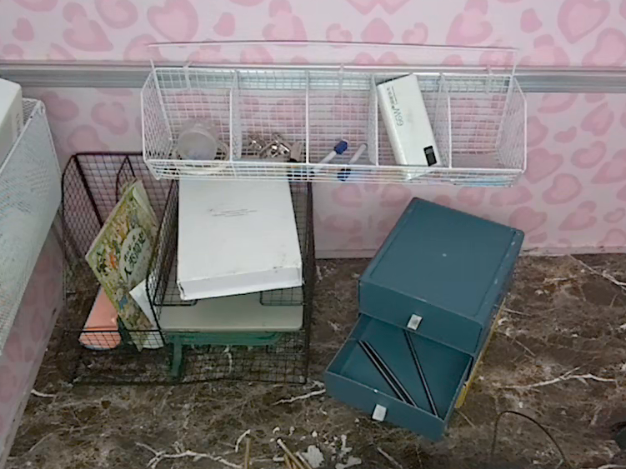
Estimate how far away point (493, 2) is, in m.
0.911
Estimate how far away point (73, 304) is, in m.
1.161
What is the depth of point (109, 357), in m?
1.087
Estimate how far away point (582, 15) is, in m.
0.923
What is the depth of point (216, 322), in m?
0.914
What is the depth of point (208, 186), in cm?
100.0
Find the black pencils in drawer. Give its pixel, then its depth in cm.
(389, 377), 95.2 cm
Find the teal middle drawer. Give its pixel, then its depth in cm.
(416, 380), 94.7 cm
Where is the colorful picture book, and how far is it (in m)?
(124, 256), 1.013 m
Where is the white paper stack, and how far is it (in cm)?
(237, 235), 92.5 cm
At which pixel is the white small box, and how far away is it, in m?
(403, 98), 0.929 m
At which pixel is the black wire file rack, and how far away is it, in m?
(166, 279), 0.940 m
